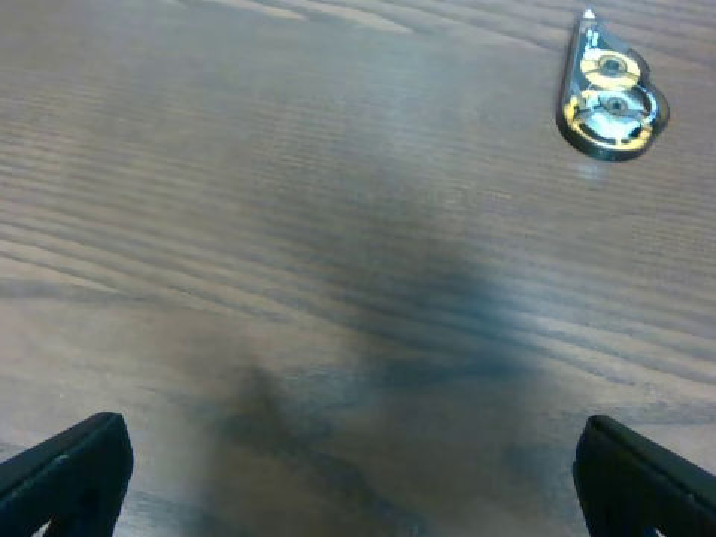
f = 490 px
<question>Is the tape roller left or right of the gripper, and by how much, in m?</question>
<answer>Right: 0.123 m.</answer>
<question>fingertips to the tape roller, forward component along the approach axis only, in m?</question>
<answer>0.164 m.</answer>
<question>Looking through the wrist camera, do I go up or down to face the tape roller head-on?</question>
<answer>Up.</answer>
